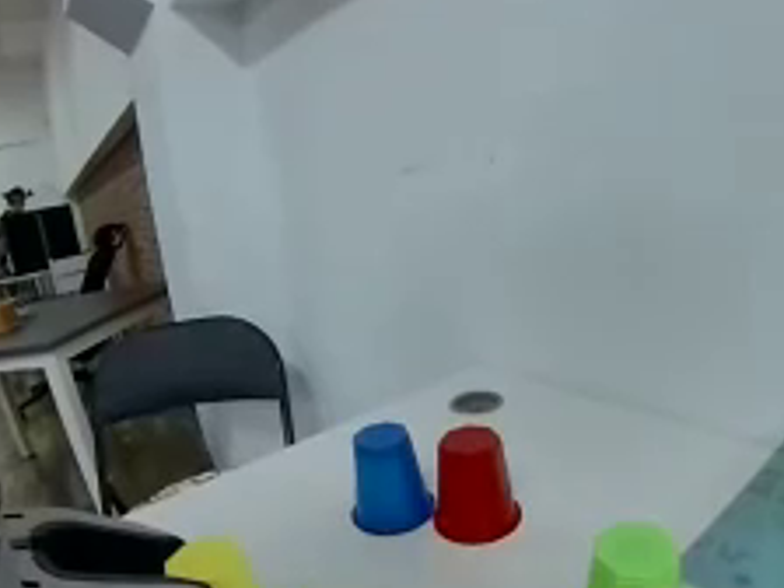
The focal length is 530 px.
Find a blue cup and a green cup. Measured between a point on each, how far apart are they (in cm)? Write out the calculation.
Blue cup: pixel (390, 488), depth: about 41.8 cm
Green cup: pixel (638, 561), depth: about 26.4 cm
Difference across the image: about 15.2 cm
Depth difference = 41.8 - 26.4 = 15.4 cm
Distance = sqrt(difference across the image^2 + depth difference^2) = sqrt(15.2^2 + 15.4^2) = 21.6 cm
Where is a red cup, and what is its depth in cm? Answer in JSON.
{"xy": [474, 512], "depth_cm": 40.1}
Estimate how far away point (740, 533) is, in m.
0.33
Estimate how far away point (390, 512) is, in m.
0.42
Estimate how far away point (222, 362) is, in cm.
109.6
